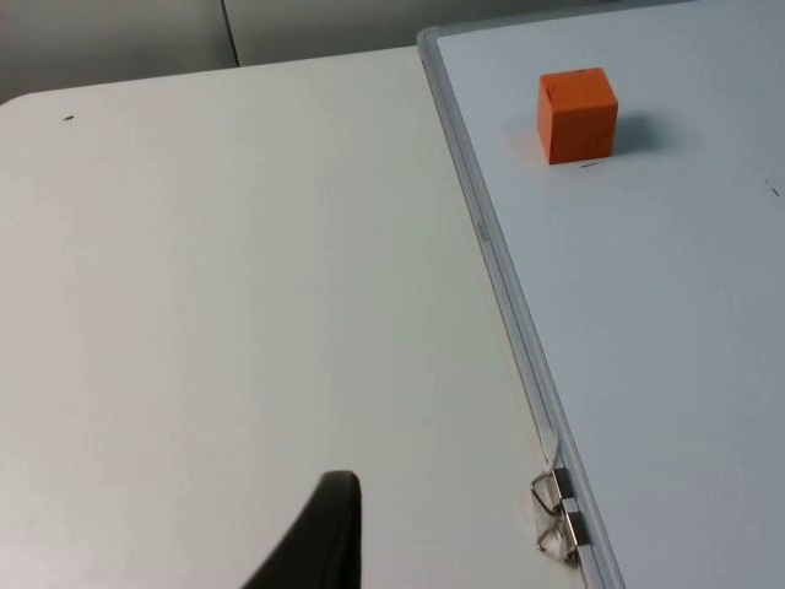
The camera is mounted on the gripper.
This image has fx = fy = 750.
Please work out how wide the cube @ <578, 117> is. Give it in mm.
About 62 millimetres.

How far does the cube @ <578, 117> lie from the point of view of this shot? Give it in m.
I'd estimate 0.57 metres.

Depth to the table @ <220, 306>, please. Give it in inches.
Its depth is about 21 inches.

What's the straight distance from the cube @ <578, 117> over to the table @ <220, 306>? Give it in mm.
About 301 millimetres, straight-line.

